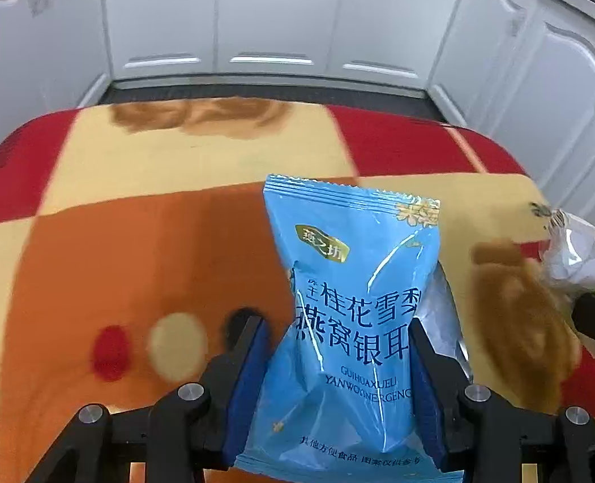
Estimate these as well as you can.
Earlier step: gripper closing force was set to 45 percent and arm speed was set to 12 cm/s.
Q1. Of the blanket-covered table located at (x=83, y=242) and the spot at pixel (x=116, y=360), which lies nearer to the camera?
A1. spot at pixel (x=116, y=360)

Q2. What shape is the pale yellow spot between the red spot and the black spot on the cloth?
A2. It is an oval.

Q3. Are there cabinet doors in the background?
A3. Yes, white ones.

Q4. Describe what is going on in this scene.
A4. A gripper with dark fingers is positioned around a blue packet with Chinese writing on it. The packet is over a surface covered in a colorful orange, red and yellow cloth, with white cabinets behind. Part of a shiny, clear-looking wrapper shows at the right edge.

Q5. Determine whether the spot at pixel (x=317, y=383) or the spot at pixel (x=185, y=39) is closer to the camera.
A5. spot at pixel (x=317, y=383)

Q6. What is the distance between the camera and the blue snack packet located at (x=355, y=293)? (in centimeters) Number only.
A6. 11.3

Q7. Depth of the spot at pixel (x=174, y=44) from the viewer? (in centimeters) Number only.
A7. 116.4

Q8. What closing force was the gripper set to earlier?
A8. The gripper closing force was set to 45 percent.

